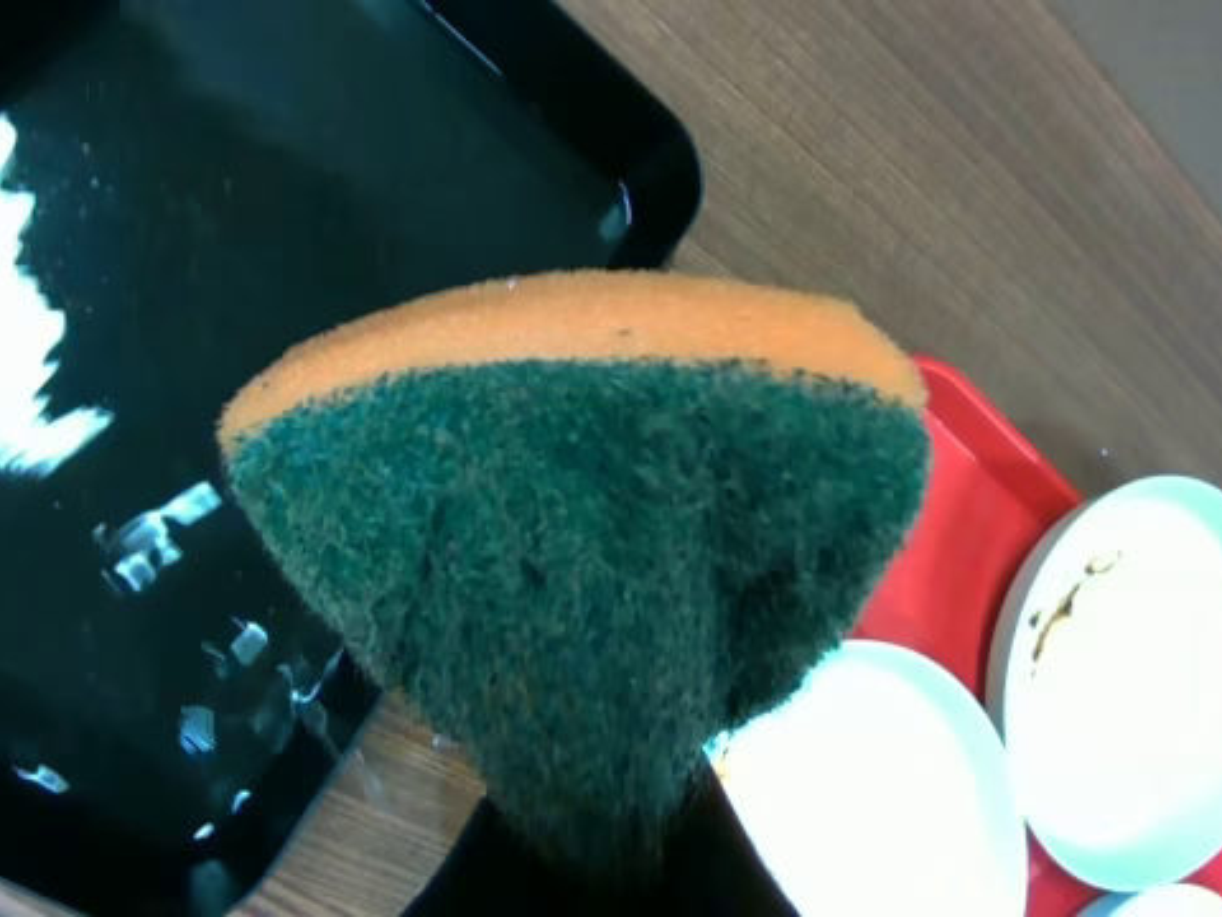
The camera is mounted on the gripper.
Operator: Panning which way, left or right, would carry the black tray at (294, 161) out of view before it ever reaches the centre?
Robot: right
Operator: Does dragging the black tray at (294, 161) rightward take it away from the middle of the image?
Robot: no
